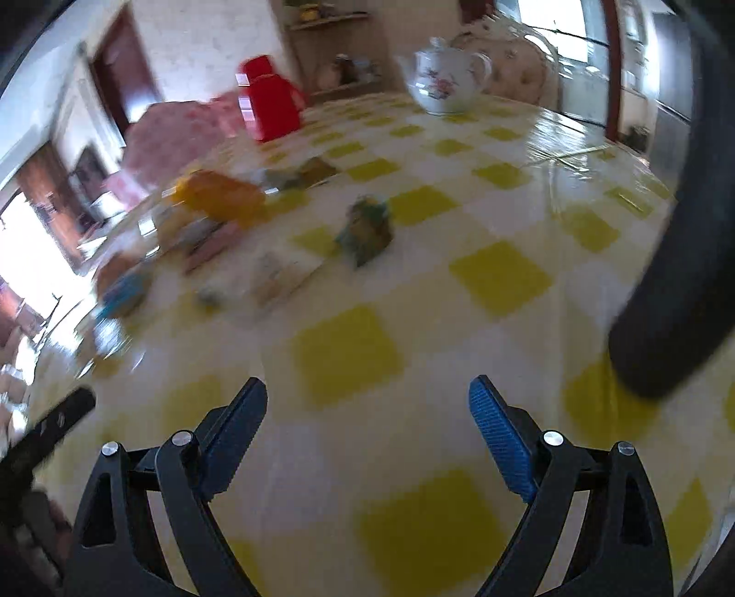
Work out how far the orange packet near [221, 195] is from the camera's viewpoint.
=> It's about 26.1 centimetres away.
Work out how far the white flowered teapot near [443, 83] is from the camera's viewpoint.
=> It's about 37.8 centimetres away.
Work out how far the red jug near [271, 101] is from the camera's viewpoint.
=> It's about 51.9 centimetres away.
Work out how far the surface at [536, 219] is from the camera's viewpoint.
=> It's about 20.3 centimetres away.
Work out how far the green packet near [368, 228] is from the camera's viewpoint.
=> It's about 19.5 centimetres away.
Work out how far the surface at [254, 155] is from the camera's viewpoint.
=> It's about 52.2 centimetres away.
